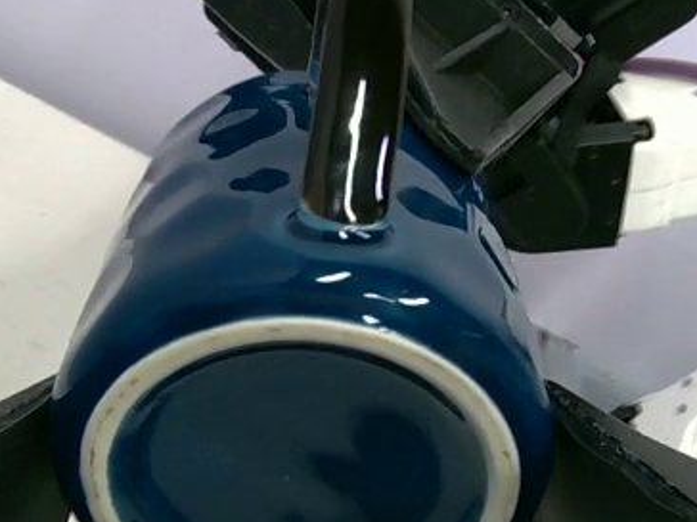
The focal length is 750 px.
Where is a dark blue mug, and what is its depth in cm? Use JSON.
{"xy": [303, 423], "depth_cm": 11.2}
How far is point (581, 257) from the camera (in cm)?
76.5
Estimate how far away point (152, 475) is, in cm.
11.9
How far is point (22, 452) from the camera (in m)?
0.12
